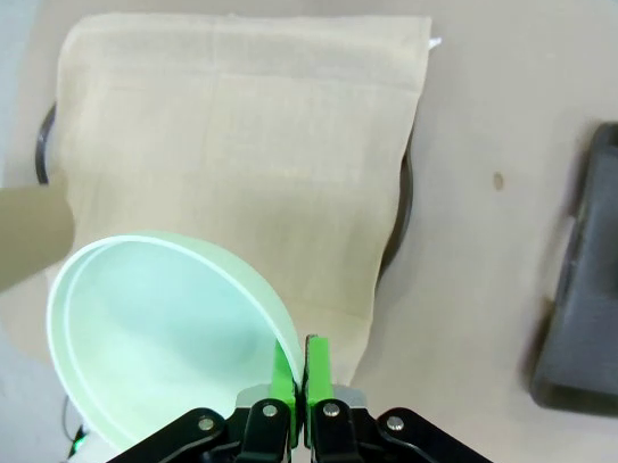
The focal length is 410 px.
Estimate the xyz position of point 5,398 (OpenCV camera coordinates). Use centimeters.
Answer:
(-165.2, 89.3, 168.0)

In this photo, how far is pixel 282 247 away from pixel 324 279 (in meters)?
0.050

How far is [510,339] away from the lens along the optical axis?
1.217 ft

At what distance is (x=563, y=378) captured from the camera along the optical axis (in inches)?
14.10

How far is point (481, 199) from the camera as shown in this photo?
1.196 ft

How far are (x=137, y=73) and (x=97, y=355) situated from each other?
0.356m

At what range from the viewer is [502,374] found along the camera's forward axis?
375mm

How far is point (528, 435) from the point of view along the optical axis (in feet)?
1.229

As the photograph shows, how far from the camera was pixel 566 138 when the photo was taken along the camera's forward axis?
34.2 cm

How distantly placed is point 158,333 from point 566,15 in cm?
45.4

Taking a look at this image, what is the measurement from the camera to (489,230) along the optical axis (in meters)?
0.366

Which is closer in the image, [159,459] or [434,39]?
[159,459]

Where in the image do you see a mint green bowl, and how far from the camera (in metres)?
[149,338], 0.158 metres

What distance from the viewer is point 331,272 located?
38.6cm

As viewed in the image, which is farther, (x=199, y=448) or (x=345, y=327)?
(x=345, y=327)

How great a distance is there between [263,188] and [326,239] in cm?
7.8

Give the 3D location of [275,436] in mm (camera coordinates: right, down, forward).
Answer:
(-8, 51, 94)

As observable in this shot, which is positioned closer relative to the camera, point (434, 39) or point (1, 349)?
point (434, 39)
